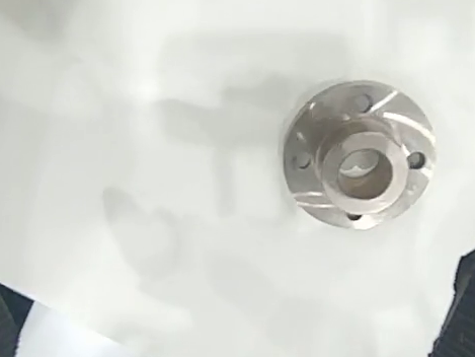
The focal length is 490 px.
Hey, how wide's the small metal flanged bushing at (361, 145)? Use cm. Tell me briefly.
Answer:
It measures about 5.7 centimetres.
